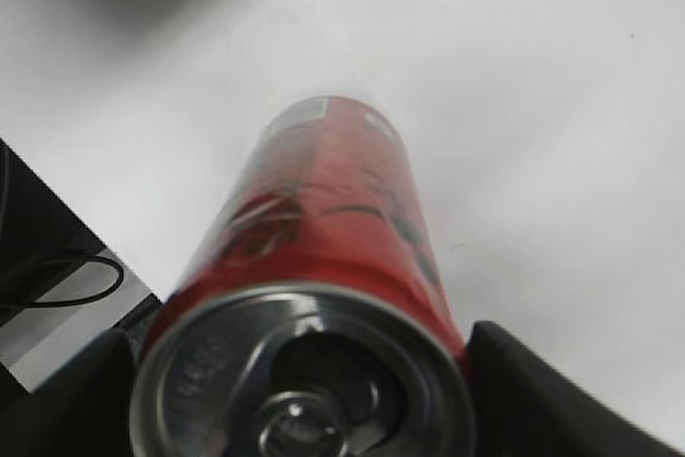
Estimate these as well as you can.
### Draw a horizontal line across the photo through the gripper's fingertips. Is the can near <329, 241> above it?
yes

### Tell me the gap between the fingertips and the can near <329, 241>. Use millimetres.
34 millimetres

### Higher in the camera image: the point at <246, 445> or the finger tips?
the finger tips

